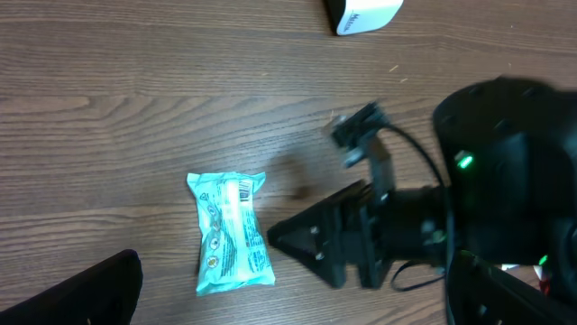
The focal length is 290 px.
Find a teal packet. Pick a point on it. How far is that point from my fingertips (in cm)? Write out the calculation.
Where the fingertips would meet: at (286, 267), depth ≈ 9.5 cm
Teal packet: at (235, 262), depth ≈ 30.5 cm
Ahead = object depth − fingertip depth = 30.5 − 9.5 = 21.0 cm
Right of the fingertips ≈ -5.5 cm
Down from the fingertips ≈ 6.9 cm
Straight-line distance = √(ahead² + right² + down²) = √(21.0² + (-5.5)² + 6.9²) = 22.8 cm
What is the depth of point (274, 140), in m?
0.366
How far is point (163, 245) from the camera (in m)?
0.319
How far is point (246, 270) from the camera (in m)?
0.307
